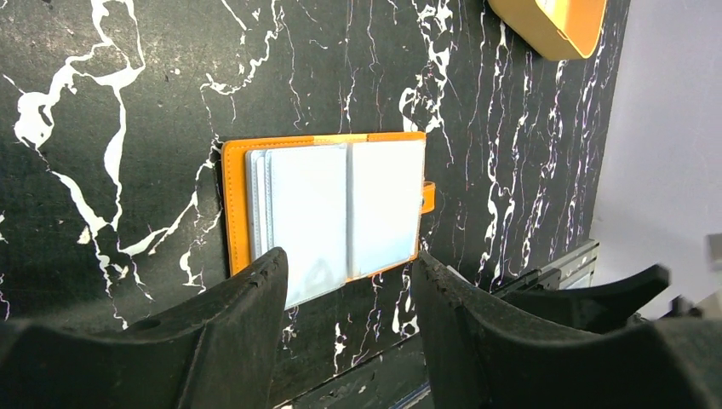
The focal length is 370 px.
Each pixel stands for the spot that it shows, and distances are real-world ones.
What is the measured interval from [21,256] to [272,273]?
0.11 metres

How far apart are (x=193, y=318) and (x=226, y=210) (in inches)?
4.85

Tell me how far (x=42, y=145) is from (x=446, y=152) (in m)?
0.27

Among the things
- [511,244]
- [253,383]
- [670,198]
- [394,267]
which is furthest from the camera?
[670,198]

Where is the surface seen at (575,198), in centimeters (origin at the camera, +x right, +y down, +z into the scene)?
(34.9, -1.5, 57.7)

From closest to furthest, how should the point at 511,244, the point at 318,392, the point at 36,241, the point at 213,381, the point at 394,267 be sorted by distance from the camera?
the point at 213,381 → the point at 36,241 → the point at 318,392 → the point at 394,267 → the point at 511,244

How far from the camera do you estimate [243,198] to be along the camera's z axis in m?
0.20

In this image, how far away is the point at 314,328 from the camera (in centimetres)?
25.6

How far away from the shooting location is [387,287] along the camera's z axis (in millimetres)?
302

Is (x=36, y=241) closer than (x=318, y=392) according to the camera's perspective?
Yes

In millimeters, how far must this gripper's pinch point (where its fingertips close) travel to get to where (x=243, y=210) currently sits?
75

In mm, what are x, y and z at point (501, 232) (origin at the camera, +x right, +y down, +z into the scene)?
(168, 28, 422)

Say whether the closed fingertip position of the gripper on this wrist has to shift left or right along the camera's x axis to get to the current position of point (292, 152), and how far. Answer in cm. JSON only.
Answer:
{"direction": "left", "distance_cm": 3.2}

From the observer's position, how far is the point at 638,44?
0.61 m

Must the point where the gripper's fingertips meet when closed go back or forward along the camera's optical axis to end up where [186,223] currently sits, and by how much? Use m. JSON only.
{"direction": "forward", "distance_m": 0.034}

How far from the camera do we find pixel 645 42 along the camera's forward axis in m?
0.60

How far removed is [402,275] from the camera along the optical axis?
0.31 meters

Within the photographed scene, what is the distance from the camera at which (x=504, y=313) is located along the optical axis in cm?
7.9

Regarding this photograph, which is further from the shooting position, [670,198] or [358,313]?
[670,198]

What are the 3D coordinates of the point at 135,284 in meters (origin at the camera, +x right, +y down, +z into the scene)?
(-0.104, 0.036, 0.173)

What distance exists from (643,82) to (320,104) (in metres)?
0.66

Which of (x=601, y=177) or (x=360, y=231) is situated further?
(x=601, y=177)

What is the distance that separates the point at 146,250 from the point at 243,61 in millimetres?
105

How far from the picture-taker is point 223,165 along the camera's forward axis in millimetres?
185

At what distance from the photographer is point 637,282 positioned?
0.28m

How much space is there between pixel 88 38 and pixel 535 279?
0.55m

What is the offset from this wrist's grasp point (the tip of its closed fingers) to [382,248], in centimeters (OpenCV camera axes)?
(2.3, 1.1, 11.8)
